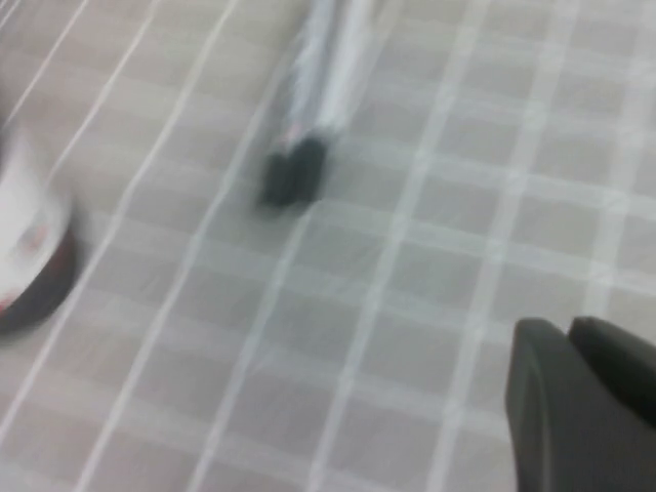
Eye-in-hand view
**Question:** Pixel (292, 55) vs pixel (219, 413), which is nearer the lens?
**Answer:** pixel (219, 413)

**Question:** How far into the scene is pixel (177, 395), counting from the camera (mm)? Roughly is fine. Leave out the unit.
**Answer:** 284

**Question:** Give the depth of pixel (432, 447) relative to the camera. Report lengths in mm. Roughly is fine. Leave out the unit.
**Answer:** 261

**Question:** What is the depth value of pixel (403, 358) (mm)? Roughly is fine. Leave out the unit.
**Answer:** 281

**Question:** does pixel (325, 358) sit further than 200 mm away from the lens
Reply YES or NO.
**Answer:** YES.

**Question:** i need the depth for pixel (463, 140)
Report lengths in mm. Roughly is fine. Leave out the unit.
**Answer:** 332

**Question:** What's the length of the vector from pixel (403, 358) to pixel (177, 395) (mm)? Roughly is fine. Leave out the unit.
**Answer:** 104

